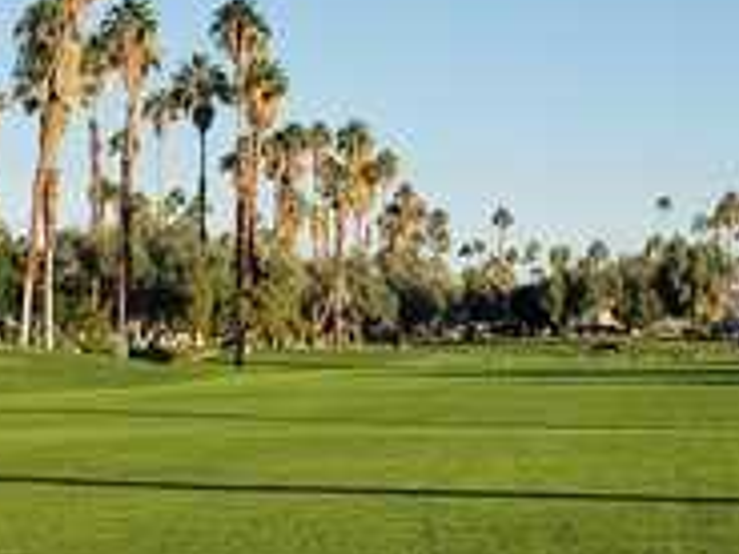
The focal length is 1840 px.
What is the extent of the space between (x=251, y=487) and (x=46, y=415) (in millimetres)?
25863

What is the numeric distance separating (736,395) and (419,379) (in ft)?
80.8

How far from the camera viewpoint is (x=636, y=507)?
1906 cm

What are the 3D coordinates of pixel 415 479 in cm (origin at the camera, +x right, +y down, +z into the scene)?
(59, 257, 2340)

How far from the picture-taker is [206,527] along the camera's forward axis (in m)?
18.2

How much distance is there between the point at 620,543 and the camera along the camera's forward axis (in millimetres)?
15960

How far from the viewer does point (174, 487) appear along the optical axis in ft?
76.1

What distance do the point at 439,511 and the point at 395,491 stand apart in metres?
2.53

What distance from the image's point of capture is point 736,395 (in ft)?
179

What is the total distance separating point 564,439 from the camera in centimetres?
3197

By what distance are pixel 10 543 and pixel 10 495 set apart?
209 inches

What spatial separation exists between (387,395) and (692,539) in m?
41.7

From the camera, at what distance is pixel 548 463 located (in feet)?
84.7

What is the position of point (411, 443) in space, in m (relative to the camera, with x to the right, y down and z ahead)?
(0.73, 2.83, 31.40)

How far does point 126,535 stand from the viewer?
17708mm

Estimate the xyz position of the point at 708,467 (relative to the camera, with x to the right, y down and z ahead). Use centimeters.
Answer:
(457, 258, 2450)

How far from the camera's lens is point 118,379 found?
80363mm
